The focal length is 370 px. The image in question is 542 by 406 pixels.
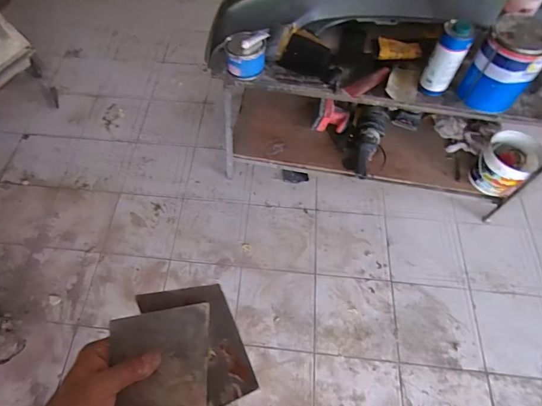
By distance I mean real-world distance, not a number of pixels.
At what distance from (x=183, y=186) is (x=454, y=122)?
1.200 metres

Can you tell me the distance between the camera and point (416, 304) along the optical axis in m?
1.432

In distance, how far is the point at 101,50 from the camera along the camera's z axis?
209.2cm

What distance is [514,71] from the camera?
104.9 centimetres

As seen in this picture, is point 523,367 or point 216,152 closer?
point 523,367

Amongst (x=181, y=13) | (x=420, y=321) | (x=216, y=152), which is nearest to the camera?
(x=420, y=321)

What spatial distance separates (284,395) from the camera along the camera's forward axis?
125.6 centimetres

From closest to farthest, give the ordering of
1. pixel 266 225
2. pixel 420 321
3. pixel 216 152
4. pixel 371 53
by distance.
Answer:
pixel 371 53 → pixel 420 321 → pixel 266 225 → pixel 216 152

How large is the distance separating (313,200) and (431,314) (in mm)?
626

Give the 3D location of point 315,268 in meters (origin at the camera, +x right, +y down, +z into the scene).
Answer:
(0.174, 0.262, 1.490)

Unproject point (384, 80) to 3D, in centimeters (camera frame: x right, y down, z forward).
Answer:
(34.8, -38.2, 118.2)

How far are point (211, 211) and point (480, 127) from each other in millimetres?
1201

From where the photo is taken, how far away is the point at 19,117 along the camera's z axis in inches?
68.96

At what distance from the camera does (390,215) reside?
1.610 meters

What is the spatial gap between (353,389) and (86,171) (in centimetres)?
143.8

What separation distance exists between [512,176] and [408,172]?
0.348m

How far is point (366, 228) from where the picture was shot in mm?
1586

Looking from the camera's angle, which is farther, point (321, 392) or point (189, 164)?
point (189, 164)

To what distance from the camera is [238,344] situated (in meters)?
0.372

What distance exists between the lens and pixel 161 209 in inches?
62.52

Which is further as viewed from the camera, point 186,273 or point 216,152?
point 216,152

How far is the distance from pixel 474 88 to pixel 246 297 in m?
1.020

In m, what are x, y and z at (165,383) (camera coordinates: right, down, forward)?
(-0.110, 0.188, 0.376)
